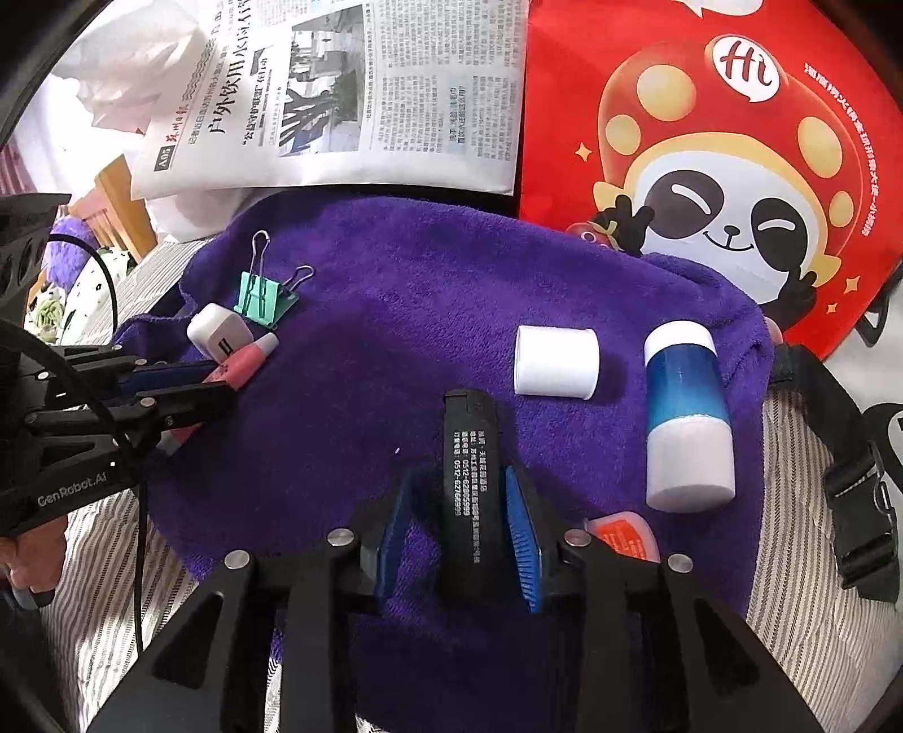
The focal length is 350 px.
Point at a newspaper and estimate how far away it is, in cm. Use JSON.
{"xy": [384, 102], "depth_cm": 14.8}
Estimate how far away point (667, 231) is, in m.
0.14
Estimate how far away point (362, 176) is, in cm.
17.7
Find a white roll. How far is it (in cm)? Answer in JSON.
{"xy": [556, 362], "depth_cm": 12.8}
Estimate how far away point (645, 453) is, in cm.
12.8
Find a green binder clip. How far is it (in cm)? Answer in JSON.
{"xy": [264, 299], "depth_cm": 17.2}
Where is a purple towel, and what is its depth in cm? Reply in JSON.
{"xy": [418, 296], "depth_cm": 18.1}
